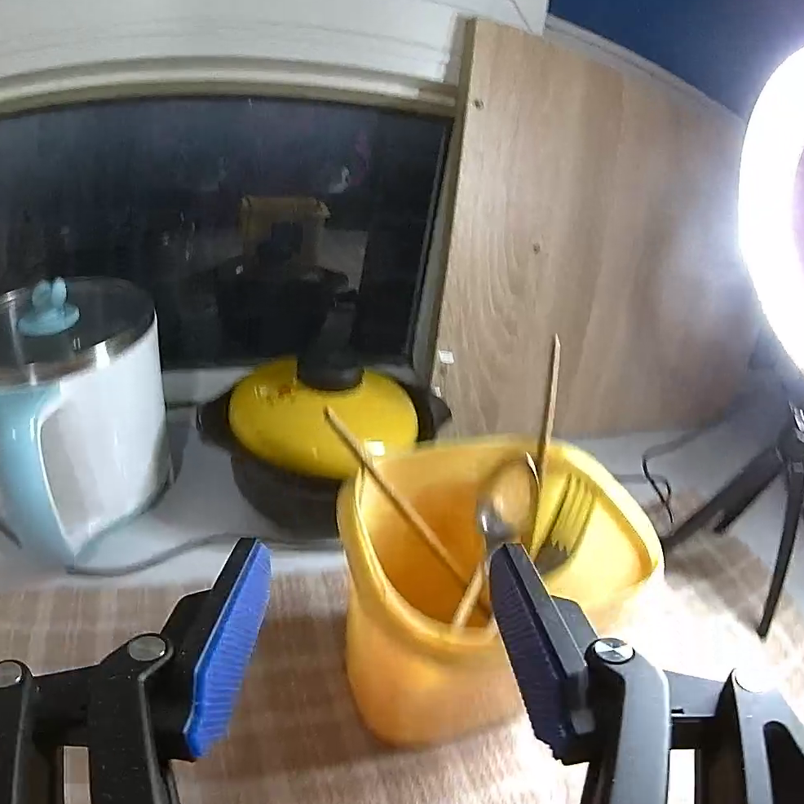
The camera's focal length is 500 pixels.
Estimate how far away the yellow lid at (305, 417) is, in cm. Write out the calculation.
True size ≈ 14.3 cm
Edge pixels: (229, 405), (417, 435)
Size in pixels = √((417 − 229)² + (435 − 405)²) = 190 px
Distance from the camera = focal length × true size / size in pixels = 500 × 14.3 / 190 = 37.6 cm
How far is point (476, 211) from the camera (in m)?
0.40
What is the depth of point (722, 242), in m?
0.50
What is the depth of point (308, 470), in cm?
33.1
